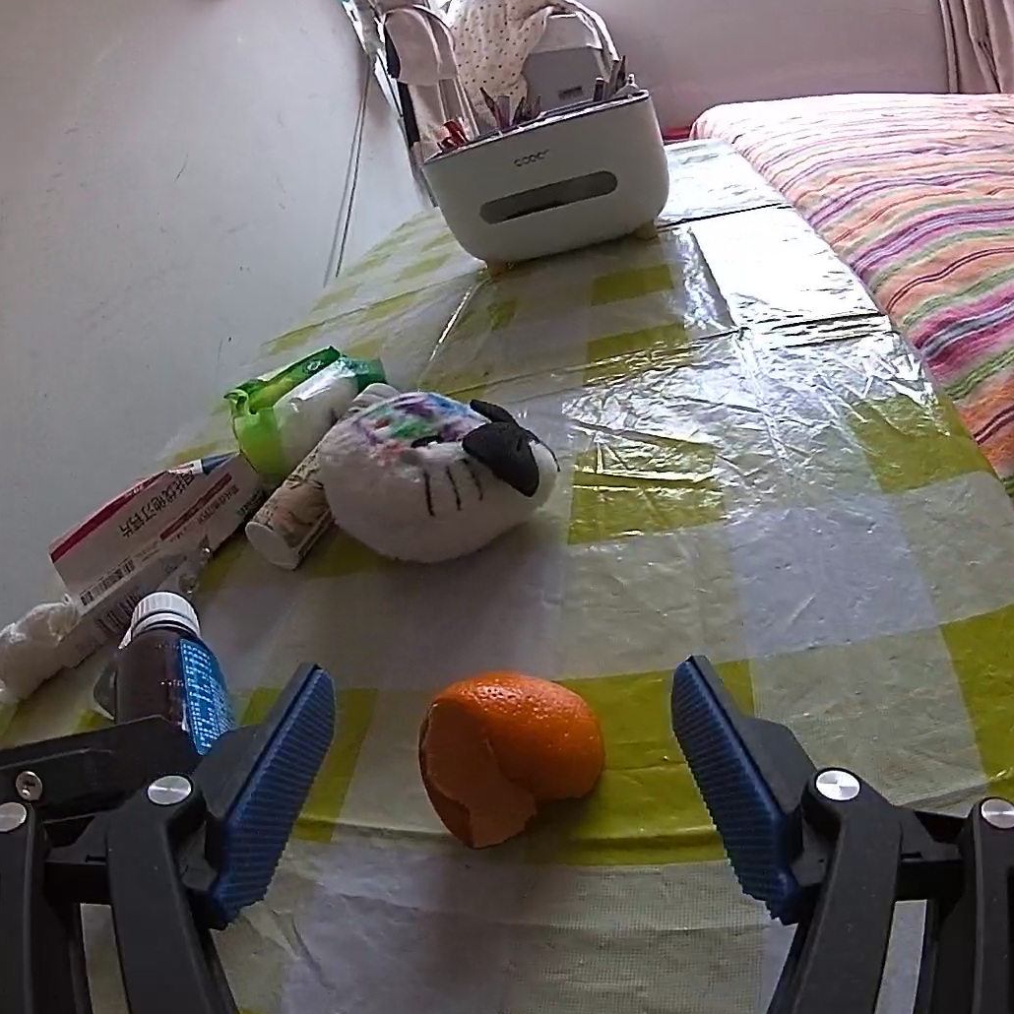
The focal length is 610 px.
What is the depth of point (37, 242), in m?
0.52
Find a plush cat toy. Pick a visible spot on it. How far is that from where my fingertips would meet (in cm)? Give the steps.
Where the fingertips would meet: at (508, 679), depth ≈ 12.9 cm
Plush cat toy: at (435, 474), depth ≈ 20.0 cm
Ahead = object depth - fingertip depth = 20.0 - 12.9 = 7.1 cm
Right of the fingertips ≈ -2.4 cm
Down from the fingertips ≈ -4.9 cm
Straight-line distance = sqrt(ahead^2 + right^2 + down^2) = sqrt(7.1^2 + (-2.4)^2 + (-4.9)^2) = 9.0 cm
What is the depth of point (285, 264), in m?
0.99
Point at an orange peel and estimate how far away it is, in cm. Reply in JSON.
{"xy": [511, 754], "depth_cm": 12.5}
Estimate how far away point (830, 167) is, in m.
0.52
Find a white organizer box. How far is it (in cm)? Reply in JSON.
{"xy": [548, 178], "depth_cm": 42.6}
